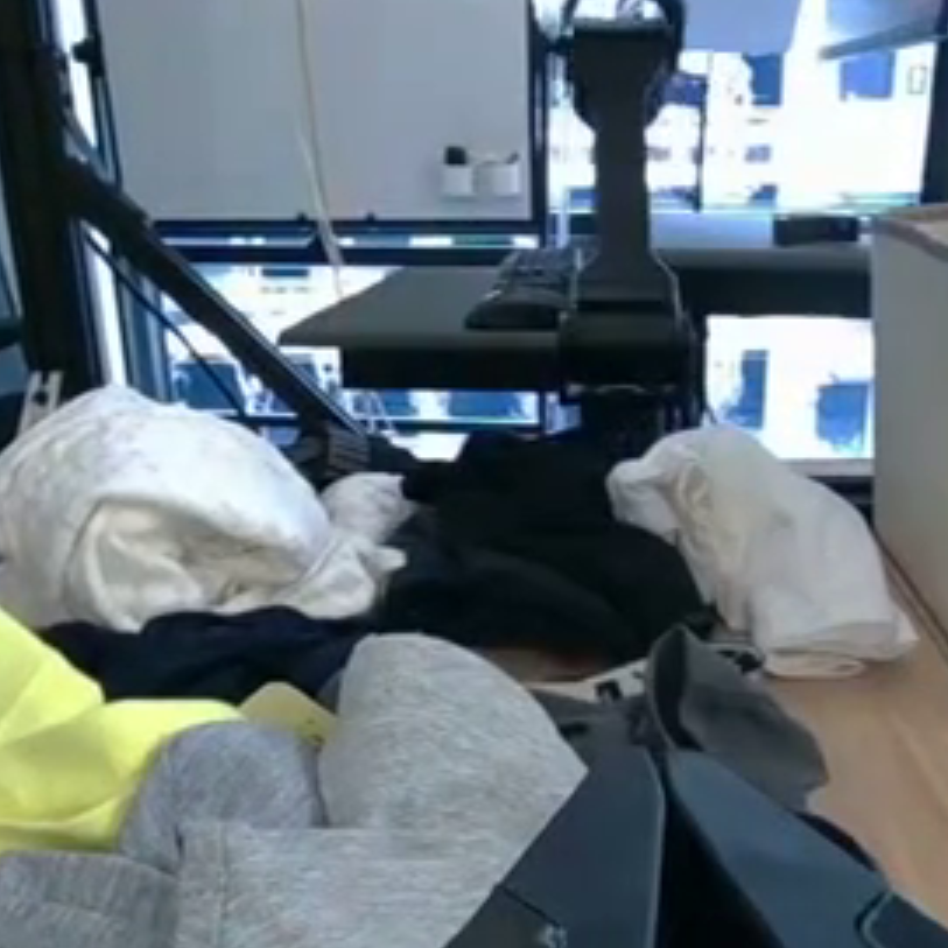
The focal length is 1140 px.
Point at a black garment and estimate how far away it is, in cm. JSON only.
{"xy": [533, 575], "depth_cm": 54.6}
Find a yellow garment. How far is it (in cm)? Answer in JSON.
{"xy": [36, 753], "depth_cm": 25.9}
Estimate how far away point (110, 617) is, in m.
0.49
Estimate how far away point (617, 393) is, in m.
0.72
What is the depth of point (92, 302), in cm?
73.0
